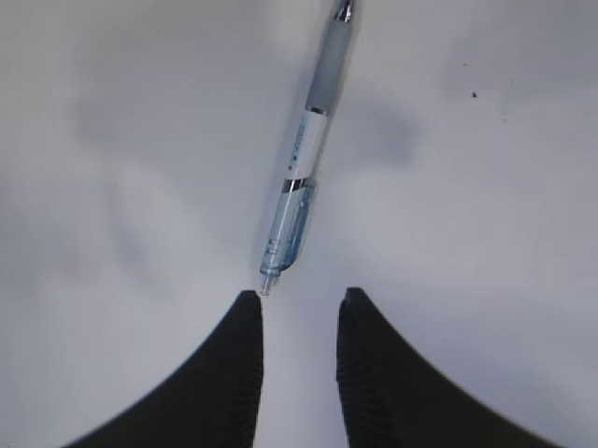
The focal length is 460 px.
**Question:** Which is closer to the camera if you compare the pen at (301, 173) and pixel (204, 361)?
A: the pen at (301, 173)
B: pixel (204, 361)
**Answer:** B

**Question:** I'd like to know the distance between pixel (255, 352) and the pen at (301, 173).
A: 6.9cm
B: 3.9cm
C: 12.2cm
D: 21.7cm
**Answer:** C

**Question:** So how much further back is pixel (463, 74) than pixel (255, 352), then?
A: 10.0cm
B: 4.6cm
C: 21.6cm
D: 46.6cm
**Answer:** A

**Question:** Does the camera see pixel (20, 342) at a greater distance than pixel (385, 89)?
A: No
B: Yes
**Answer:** B

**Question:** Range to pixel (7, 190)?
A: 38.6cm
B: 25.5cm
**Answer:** B

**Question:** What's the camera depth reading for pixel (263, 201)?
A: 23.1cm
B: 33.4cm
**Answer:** A

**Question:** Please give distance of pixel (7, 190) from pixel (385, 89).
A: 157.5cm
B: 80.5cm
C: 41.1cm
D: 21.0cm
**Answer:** D

